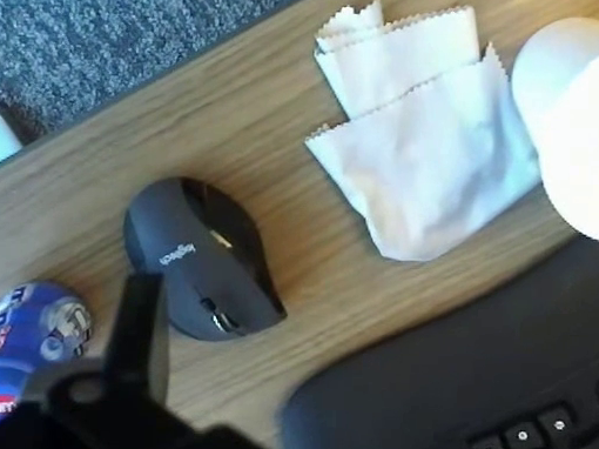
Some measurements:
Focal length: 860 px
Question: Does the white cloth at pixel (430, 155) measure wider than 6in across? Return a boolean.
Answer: false

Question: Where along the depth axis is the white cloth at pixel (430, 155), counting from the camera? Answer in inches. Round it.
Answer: 18

